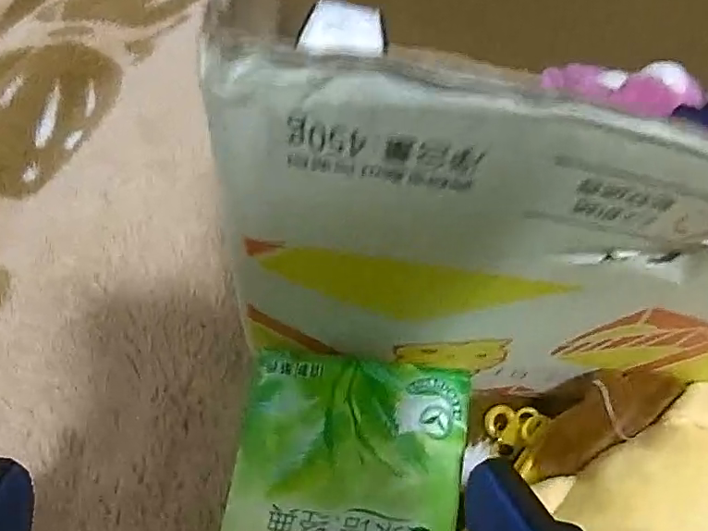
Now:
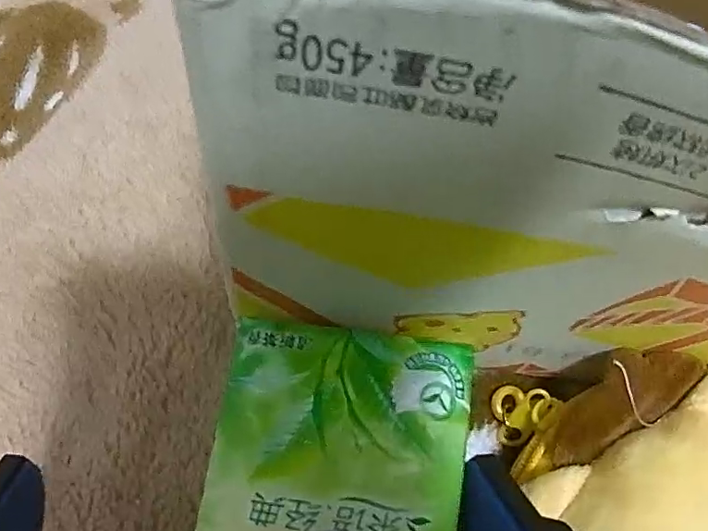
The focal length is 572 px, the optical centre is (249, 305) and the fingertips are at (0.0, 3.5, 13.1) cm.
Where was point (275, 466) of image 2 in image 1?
[290, 482]
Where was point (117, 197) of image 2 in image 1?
[138, 234]
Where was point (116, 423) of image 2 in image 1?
[141, 444]
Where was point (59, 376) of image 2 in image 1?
[87, 401]
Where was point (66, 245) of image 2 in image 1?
[90, 279]
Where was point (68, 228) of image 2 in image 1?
[92, 263]
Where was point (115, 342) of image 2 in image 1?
[139, 370]
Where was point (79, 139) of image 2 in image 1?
[100, 177]
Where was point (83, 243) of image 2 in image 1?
[107, 277]
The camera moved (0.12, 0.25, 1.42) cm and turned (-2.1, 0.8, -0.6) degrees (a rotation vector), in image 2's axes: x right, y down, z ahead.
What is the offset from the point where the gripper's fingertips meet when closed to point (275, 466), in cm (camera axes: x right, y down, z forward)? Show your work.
Match in image 1: (290, 482)
Lens distortion: small
Without the rotation = (290, 482) rotated by (2.1, -0.8, 0.6) degrees = (280, 460)
Shift in y = 460 - 466 = -6 px, too small to triangulate
Depth ≈ 10.9 cm
Right of the camera = (x - centre x) · depth / focal length = (275 - 249) · 10.9 / 572 = 0.5 cm
Down from the camera = (y - centre y) · depth / focal length = (466 - 305) · 10.9 / 572 = 3.1 cm
From the fingertips = (right, down, depth) - fingertips = (0.5, 3.1, 10.9) - (0.0, 3.5, 13.1) = (0.5, -0.4, -2.2) cm
If I closed now, would that point be between the fingertips? yes
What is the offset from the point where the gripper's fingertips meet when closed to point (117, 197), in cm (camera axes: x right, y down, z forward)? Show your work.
Match in image 1: (138, 234)
Lens distortion: too large to triangulate
Depth ≈ 17.3 cm
Right of the camera ≈ -4.1 cm
Down from the camera ≈ -3.4 cm
From the fingertips = (right, down, depth) - fingertips = (-4.1, -3.4, 17.3) - (0.0, 3.5, 13.1) = (-4.1, -6.9, 4.2) cm
If I closed now, would that point be between the fingertips? no
